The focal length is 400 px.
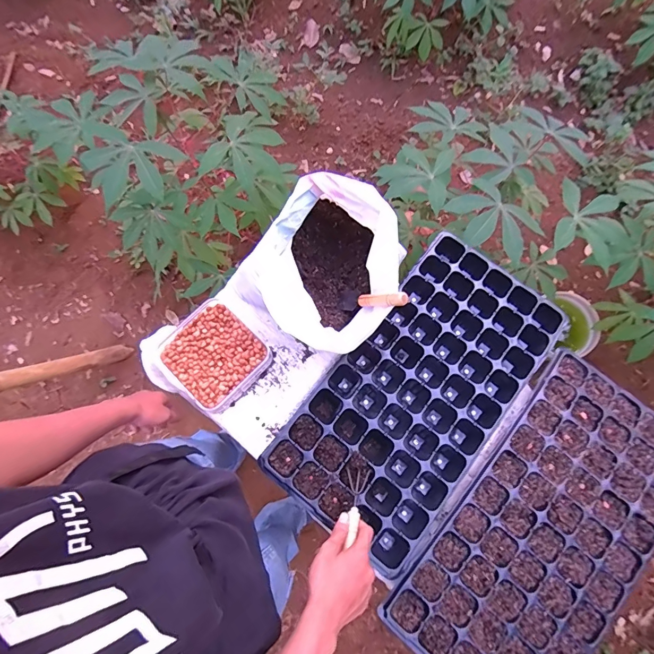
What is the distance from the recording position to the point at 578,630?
590mm

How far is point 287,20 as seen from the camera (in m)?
1.76

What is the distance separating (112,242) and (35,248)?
26.4cm

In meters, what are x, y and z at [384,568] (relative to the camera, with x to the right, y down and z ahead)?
(0.089, 0.372, 0.621)

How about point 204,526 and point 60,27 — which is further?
point 60,27

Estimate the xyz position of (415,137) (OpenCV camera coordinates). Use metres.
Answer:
(0.302, -0.645, 1.370)

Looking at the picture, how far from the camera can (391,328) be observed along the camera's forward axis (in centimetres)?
73.7

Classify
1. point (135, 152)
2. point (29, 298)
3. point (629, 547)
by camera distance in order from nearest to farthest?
point (629, 547)
point (135, 152)
point (29, 298)

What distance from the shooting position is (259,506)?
4.511 ft

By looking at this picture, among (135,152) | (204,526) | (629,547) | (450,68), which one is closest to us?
(204,526)

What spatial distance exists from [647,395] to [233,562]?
1.51 metres

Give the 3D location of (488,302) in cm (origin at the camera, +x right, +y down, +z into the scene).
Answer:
(28.8, -4.4, 72.1)

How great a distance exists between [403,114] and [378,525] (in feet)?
5.01

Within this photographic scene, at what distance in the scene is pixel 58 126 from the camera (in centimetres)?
91.8

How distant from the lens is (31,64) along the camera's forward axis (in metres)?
1.60

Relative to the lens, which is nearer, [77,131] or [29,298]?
[77,131]

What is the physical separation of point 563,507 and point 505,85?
149.9 centimetres

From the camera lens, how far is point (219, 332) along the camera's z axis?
71.1 centimetres

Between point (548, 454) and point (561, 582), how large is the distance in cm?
18.2

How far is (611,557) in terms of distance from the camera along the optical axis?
61.6 centimetres

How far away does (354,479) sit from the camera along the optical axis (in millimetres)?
634

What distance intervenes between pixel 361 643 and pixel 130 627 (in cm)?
140.1

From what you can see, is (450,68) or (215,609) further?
(450,68)
